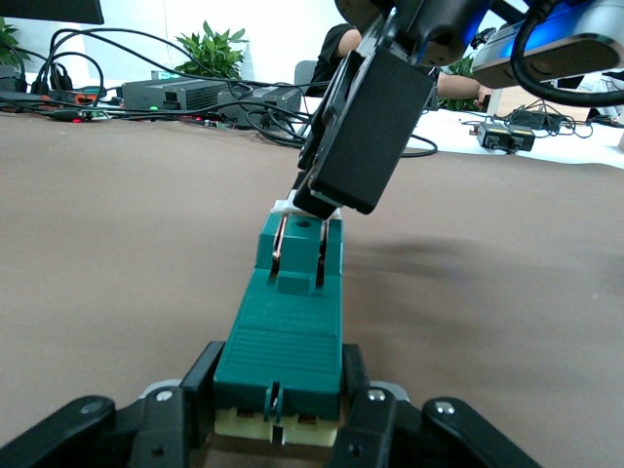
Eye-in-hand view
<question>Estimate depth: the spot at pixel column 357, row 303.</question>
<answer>Approximately 218 mm</answer>
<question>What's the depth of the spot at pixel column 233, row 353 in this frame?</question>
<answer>Approximately 135 mm</answer>
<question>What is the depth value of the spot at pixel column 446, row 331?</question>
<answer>Approximately 202 mm</answer>
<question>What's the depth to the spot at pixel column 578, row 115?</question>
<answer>Approximately 1061 mm</answer>
